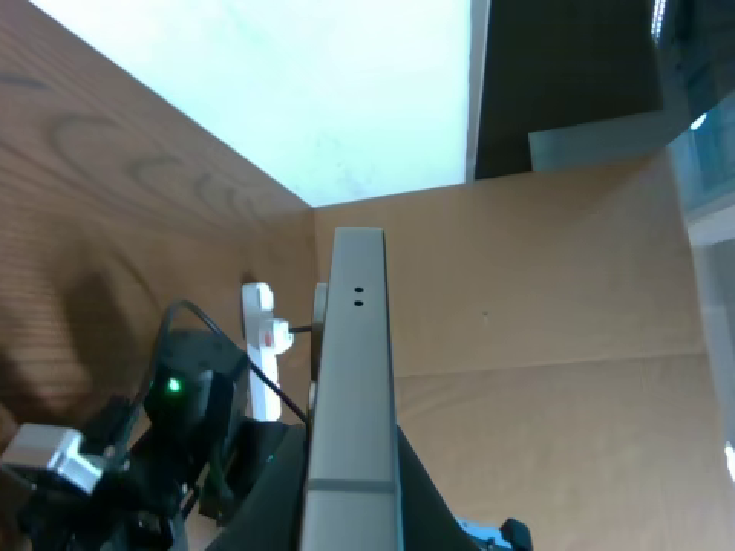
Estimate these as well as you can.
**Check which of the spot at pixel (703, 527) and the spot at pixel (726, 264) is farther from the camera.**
the spot at pixel (726, 264)

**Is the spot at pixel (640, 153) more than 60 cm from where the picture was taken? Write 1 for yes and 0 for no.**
1

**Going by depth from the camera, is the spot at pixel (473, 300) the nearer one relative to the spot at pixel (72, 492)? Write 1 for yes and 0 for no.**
0

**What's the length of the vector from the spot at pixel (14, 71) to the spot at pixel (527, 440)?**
100.7 cm

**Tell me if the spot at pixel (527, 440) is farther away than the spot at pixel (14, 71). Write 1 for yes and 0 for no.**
1

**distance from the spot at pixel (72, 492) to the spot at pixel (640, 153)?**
112.4 cm

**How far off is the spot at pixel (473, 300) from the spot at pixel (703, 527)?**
58.1 cm

